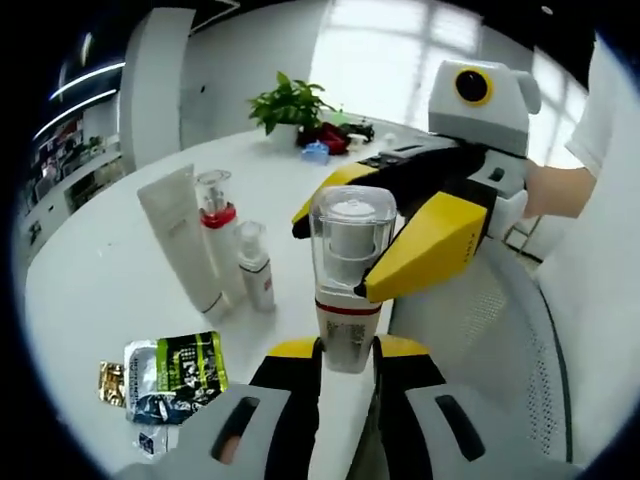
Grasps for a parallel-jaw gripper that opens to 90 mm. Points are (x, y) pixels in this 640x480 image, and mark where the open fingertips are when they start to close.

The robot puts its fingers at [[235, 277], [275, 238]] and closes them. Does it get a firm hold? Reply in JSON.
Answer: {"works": true}

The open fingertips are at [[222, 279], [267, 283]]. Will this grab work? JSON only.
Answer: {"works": false, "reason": "misses"}

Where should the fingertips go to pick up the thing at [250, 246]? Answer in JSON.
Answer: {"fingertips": [[234, 274], [268, 236]]}

